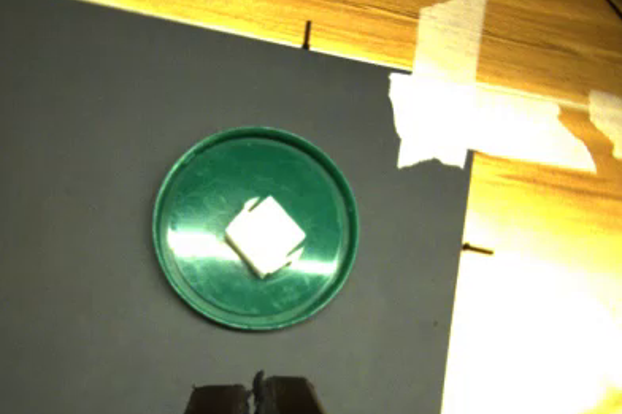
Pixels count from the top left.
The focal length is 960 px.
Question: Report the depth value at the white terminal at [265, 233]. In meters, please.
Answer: 0.313 meters.

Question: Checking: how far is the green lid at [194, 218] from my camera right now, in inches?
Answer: 12.5 inches.

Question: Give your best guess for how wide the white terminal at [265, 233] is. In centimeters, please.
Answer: 2.0 centimeters.

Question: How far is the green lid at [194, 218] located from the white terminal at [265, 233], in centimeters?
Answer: 2.4 centimeters.

